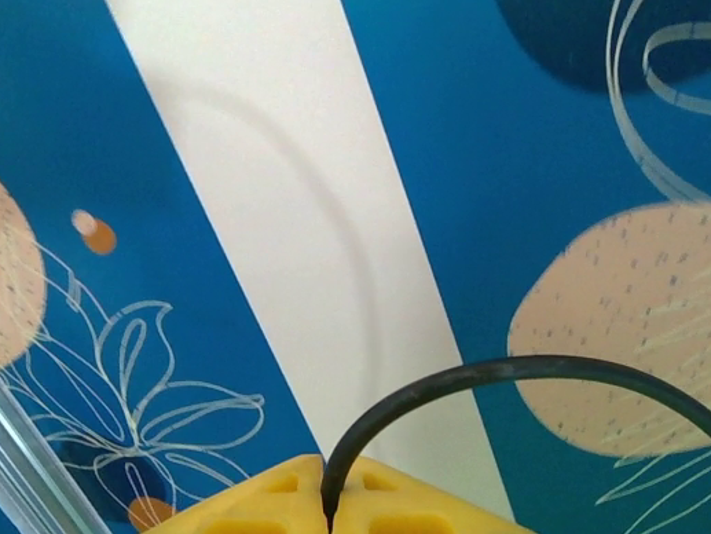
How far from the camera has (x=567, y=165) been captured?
11.37 inches

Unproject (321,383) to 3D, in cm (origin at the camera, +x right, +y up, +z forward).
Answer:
(-2.4, -8.2, 37.7)

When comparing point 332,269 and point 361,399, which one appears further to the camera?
point 361,399

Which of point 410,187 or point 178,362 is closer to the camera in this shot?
point 410,187

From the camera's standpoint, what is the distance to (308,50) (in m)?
0.287

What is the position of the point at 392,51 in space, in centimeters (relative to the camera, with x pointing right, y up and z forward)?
(1.9, 10.9, 28.0)

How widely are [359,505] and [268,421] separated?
34.5 cm

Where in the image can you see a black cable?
(530, 364)

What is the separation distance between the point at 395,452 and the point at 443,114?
0.780ft

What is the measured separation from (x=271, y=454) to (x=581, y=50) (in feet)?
1.110

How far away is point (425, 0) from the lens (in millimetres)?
268

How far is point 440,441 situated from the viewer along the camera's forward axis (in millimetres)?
379

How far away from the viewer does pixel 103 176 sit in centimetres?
33.8

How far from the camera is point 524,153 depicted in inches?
11.40

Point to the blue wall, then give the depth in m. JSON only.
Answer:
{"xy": [488, 108], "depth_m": 0.283}

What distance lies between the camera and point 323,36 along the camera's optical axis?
0.927ft

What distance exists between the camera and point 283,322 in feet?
1.184

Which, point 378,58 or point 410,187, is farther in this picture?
point 410,187

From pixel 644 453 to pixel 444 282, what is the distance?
17.5cm
